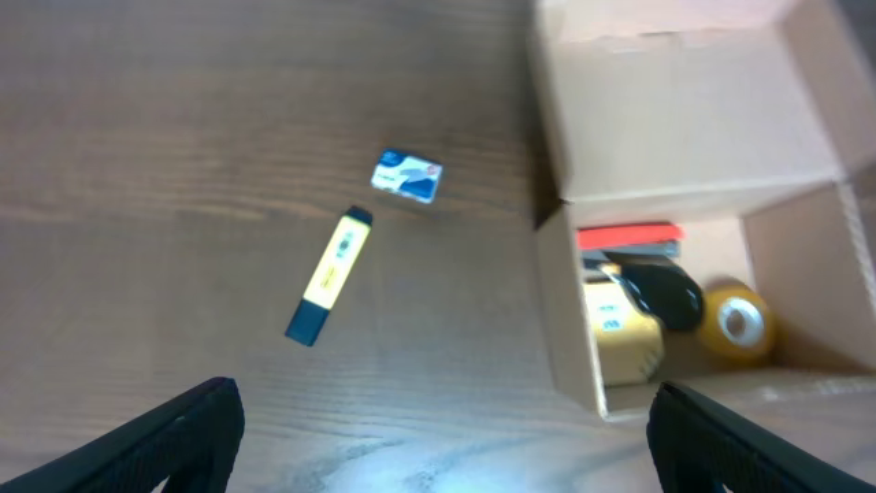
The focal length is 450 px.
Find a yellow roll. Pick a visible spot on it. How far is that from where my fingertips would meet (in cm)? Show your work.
Where the fingertips would meet: pixel (436, 403), depth ≈ 9.5 cm
Yellow roll: pixel (737, 329), depth ≈ 36.0 cm
Forward = object depth − fingertip depth = 36.0 − 9.5 = 26.5 cm
Right of the fingertips ≈ 24.3 cm
Down from the fingertips ≈ 3.4 cm
Distance = √(forward² + right² + down²) = √(26.5² + 24.3² + 3.4²) = 36.1 cm
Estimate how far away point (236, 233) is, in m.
0.380
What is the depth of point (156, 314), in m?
0.366
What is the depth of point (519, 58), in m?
0.415
